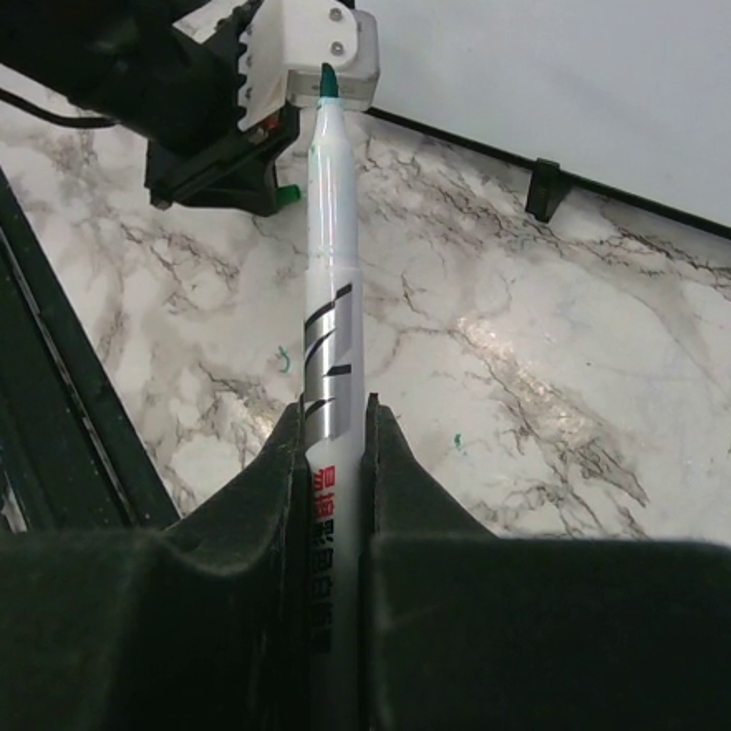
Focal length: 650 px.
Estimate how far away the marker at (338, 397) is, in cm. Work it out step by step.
Actual size: about 1.0 cm
Edges: (304, 397), (365, 397)
Size in the image = 365 - 304 = 61 px
Distance from the camera = focal length * actual size / size in the image = 650 * 1.0 / 61 = 10.7 cm
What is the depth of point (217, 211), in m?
0.471
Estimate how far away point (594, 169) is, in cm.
34.1
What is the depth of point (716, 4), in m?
0.286
